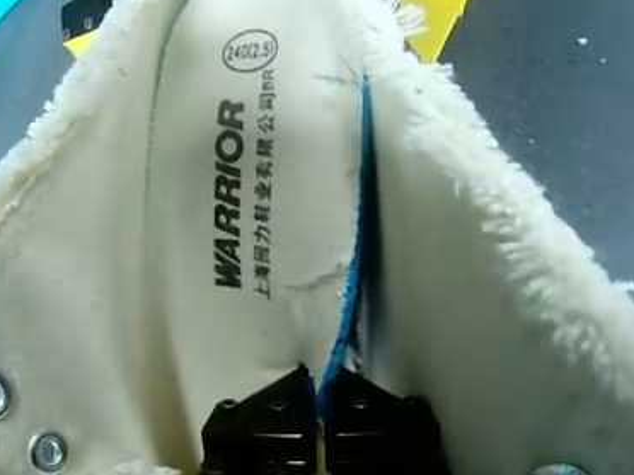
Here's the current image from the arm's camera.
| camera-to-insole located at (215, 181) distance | 9.4 cm. |
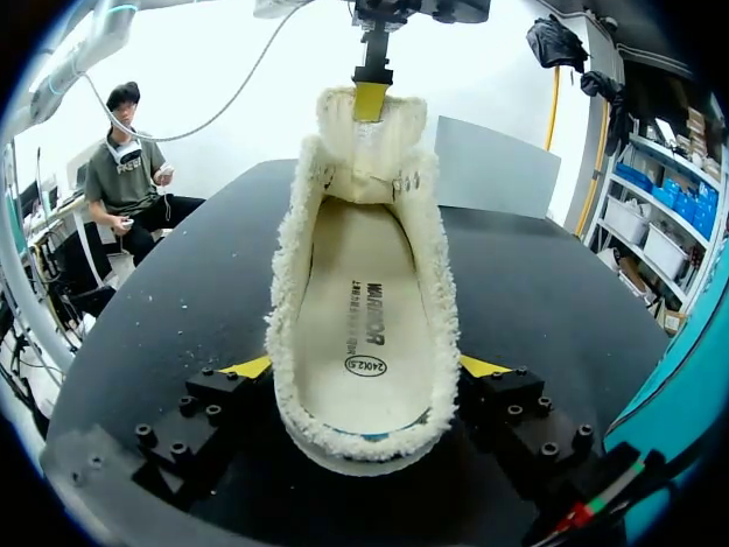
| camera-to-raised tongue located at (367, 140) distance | 14.4 cm. |
